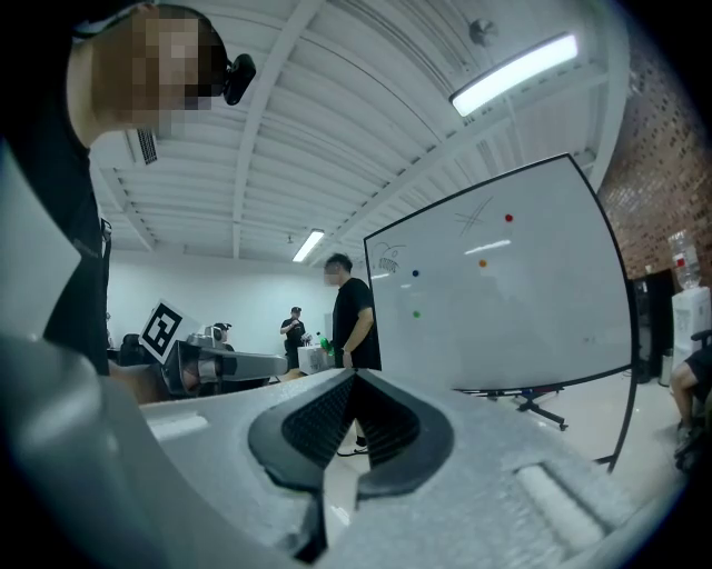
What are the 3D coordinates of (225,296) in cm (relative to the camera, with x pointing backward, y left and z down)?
(-294.9, 270.1, 24.1)

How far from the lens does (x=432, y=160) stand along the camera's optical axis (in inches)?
62.65

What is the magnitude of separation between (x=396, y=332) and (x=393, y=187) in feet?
6.522

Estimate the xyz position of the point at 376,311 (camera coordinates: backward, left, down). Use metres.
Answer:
(-0.954, -0.112, 0.157)

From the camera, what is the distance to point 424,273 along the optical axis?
0.783m

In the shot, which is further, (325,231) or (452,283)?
(325,231)

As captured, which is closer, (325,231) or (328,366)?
(328,366)

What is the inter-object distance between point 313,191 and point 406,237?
1.840m

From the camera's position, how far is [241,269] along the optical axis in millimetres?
3289

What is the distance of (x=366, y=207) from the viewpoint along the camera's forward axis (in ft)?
8.050

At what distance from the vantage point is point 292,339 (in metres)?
2.419

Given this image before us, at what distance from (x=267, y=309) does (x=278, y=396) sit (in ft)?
12.601

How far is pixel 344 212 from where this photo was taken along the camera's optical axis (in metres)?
2.657

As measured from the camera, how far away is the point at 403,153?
5.358 feet

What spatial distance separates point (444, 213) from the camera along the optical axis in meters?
0.731

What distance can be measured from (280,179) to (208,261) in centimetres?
259.7

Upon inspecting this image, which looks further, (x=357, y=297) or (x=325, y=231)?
(x=325, y=231)
